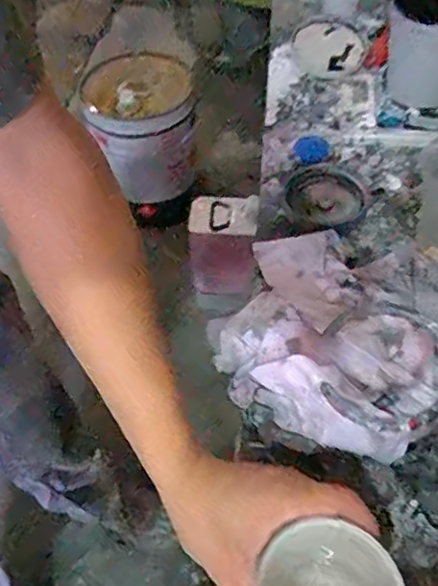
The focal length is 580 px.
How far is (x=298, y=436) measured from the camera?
0.493m

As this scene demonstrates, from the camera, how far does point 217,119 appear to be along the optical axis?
1.725 m

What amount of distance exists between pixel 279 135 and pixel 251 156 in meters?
0.978

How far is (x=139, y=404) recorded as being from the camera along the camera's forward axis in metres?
0.405

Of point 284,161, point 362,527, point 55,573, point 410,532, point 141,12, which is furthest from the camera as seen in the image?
point 141,12

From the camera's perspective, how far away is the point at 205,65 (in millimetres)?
1713

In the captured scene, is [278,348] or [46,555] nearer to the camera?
[278,348]

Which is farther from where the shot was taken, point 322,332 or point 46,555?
point 46,555

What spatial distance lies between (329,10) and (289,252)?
0.432m

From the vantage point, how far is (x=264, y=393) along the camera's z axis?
50.3 centimetres

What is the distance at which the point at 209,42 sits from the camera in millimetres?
1699

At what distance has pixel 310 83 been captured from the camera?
797mm

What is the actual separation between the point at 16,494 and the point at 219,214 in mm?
675

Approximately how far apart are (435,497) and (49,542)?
0.833 m

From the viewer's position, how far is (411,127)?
0.697 m

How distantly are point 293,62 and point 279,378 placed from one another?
1.692ft

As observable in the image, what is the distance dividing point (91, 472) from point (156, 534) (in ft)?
0.723

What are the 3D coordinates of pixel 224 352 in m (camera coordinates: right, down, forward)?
(0.005, 0.054, 0.532)

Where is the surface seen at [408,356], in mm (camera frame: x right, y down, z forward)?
(162, 54, 498)

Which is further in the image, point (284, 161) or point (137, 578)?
point (137, 578)

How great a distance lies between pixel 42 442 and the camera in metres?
0.829

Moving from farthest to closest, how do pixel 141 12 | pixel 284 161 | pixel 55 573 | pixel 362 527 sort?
pixel 141 12
pixel 55 573
pixel 284 161
pixel 362 527

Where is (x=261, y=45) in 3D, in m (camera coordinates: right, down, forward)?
(0.118, -0.680, 1.621)
